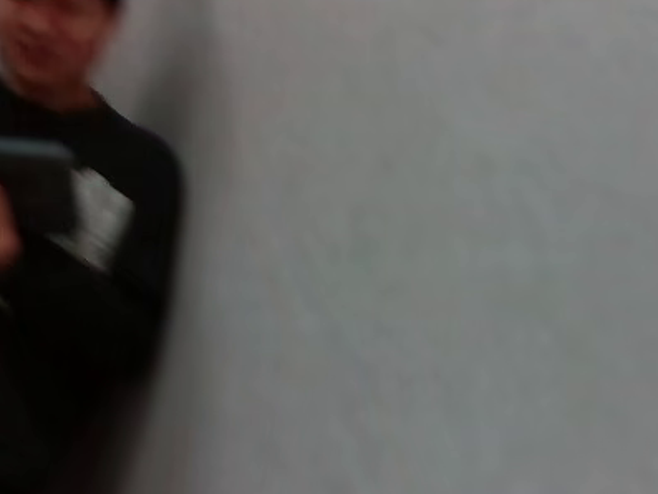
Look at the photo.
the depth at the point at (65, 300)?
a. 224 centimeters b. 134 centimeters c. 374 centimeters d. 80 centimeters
b. 134 centimeters
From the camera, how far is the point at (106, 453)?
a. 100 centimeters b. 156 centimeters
b. 156 centimeters
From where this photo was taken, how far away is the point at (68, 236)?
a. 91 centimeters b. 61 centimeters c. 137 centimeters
c. 137 centimeters
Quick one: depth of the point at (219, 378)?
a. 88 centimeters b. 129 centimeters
b. 129 centimeters
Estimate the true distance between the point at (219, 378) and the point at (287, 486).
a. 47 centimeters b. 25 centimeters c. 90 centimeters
b. 25 centimeters
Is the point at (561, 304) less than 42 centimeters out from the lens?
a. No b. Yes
a. No
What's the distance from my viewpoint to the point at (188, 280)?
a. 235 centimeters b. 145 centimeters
b. 145 centimeters
